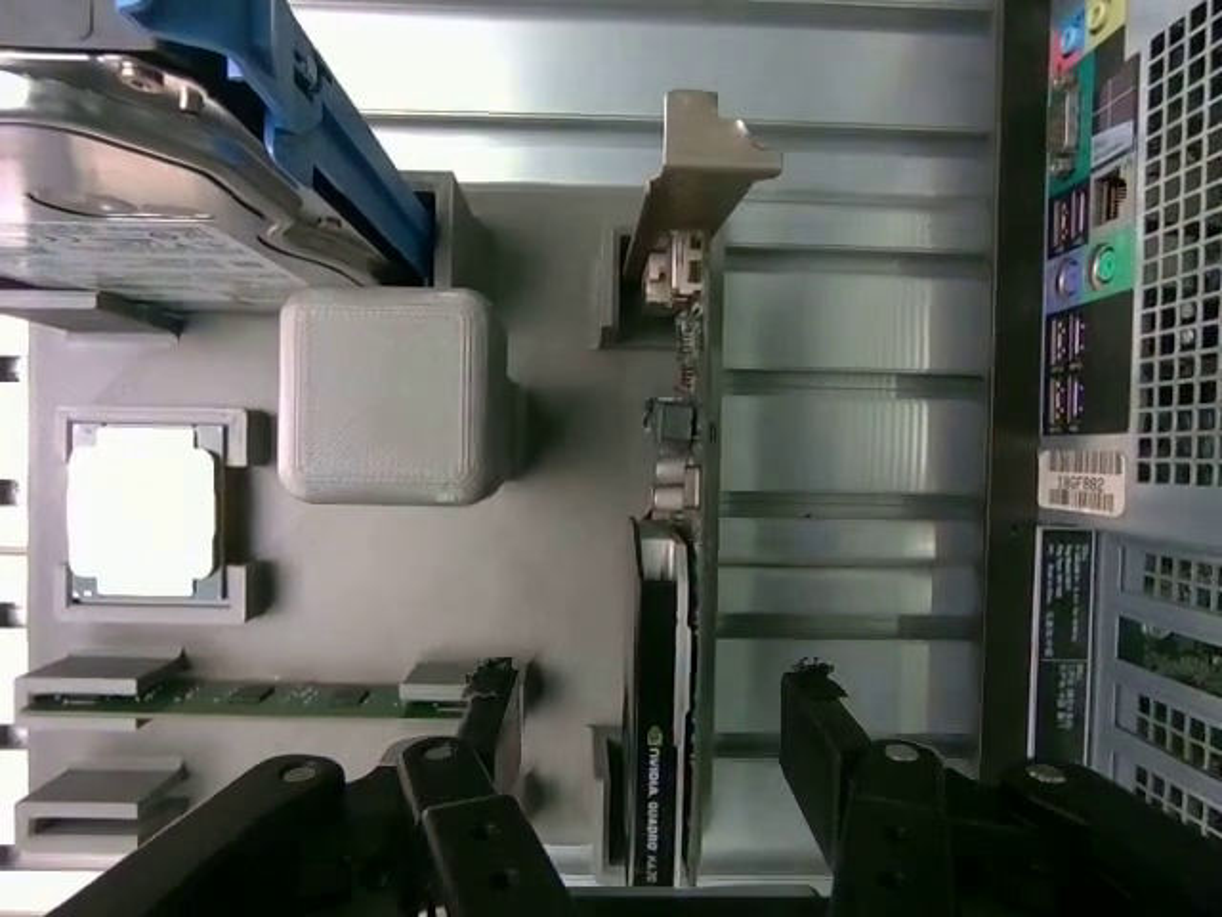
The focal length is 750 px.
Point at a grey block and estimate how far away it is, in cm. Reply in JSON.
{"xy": [390, 390], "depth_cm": 9.7}
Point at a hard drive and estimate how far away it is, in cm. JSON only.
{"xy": [136, 182], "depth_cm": 11.7}
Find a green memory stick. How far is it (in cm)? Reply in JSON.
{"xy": [266, 696], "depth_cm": 22.3}
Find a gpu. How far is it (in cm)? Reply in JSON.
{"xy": [669, 650], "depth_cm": 16.3}
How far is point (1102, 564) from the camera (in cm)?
22.8
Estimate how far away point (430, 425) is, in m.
0.10
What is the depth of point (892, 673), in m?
0.25
